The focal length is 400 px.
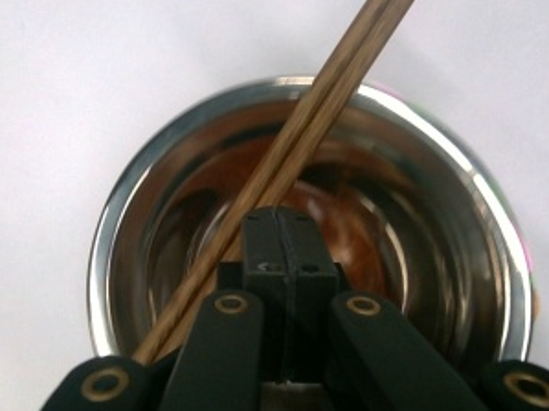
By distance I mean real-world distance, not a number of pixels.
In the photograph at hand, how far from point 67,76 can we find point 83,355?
5.43 inches

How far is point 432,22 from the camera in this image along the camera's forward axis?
8.26 inches

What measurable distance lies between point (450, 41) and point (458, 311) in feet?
0.452

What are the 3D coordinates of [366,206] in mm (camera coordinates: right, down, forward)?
(36, 0, 165)

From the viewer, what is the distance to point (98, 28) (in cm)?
20.4

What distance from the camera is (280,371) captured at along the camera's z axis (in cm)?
8.0

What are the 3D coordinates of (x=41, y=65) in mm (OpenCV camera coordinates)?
(-122, -74, 197)

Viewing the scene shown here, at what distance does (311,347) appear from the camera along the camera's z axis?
0.259 feet

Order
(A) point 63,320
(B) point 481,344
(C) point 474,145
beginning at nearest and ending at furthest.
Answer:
(B) point 481,344
(A) point 63,320
(C) point 474,145

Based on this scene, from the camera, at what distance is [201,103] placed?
0.140 meters

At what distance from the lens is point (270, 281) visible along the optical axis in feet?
0.254

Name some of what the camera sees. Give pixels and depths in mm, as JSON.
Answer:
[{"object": "steel bowl", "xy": [434, 182], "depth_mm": 144}]

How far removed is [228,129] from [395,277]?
0.281ft

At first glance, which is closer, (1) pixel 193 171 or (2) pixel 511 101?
(1) pixel 193 171

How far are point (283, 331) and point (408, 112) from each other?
9.6 centimetres

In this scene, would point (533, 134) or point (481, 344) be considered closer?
point (481, 344)

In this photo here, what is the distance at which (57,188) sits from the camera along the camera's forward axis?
0.595ft

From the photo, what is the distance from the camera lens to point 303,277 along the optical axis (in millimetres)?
76
